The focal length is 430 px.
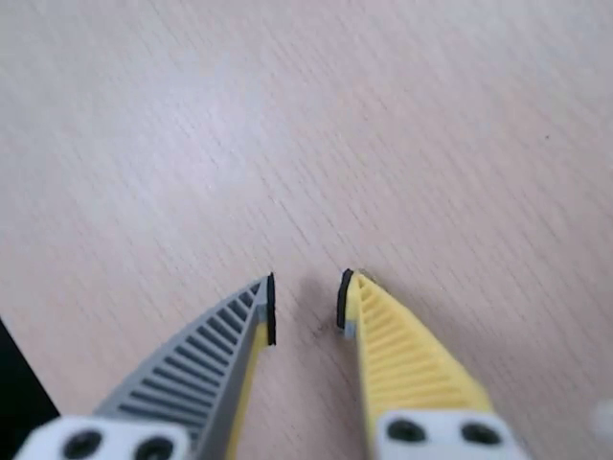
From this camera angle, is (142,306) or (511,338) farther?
(142,306)

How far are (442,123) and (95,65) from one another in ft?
0.361

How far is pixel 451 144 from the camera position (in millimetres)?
123

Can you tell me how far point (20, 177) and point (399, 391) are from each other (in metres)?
0.139

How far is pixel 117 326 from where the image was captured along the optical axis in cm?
14.6

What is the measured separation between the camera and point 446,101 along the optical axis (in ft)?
0.402

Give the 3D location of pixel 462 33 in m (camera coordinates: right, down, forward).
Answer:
(0.046, -0.053, 0.121)

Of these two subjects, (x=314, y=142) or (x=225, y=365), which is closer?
(x=225, y=365)

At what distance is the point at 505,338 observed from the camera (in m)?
0.124

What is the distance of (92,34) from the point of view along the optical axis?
141mm

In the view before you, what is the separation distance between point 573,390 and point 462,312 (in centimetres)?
3.6

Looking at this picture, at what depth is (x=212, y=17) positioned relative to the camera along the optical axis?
0.437ft

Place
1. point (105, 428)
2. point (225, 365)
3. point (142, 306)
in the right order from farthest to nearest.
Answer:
point (142, 306) → point (225, 365) → point (105, 428)

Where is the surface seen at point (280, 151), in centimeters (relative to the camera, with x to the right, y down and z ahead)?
(-0.5, -2.2, 13.2)

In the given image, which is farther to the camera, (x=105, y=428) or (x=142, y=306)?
(x=142, y=306)

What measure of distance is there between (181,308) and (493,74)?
0.380 ft

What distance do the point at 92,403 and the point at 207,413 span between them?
0.303ft

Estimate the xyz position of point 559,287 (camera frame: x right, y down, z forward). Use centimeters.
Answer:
(7.2, 1.7, 12.0)

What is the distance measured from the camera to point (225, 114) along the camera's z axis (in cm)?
13.4

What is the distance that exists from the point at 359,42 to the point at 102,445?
115 mm

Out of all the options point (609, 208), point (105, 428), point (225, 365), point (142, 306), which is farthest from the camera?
point (142, 306)

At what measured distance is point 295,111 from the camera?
13.0 centimetres

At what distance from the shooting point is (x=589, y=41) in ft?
0.377
